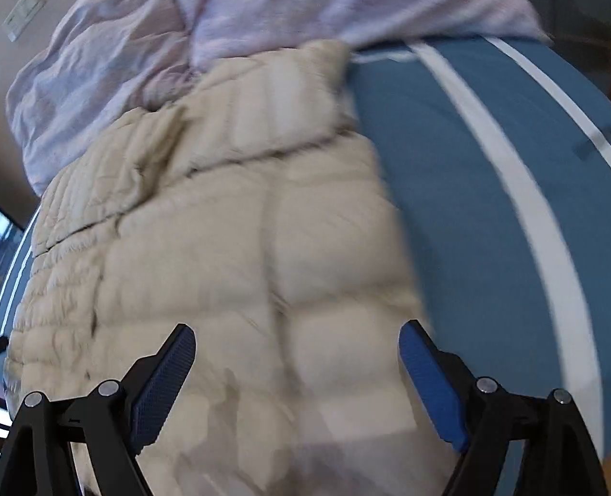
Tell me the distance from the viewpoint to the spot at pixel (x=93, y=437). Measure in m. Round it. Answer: 0.05
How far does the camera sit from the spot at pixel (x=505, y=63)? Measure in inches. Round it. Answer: 10
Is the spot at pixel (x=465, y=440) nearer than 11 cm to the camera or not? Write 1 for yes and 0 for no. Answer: 1
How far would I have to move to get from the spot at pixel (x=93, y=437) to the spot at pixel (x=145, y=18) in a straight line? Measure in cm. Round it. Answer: 58
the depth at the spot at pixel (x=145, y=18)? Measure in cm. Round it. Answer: 34
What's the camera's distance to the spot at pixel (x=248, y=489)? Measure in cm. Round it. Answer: 10
